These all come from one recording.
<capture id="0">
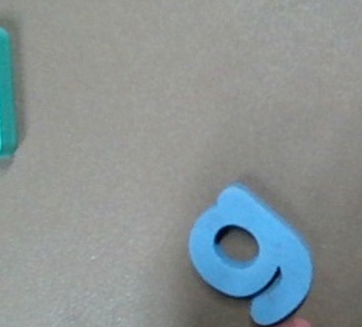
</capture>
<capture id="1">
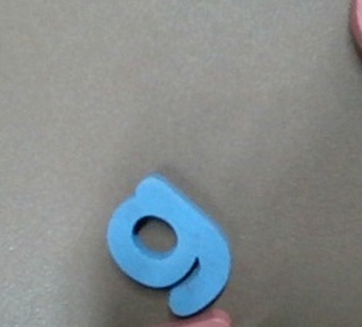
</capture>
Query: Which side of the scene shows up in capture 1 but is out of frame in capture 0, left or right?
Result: right
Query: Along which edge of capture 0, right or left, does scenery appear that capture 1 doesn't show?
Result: left
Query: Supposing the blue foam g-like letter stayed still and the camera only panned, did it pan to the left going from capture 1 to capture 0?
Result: yes
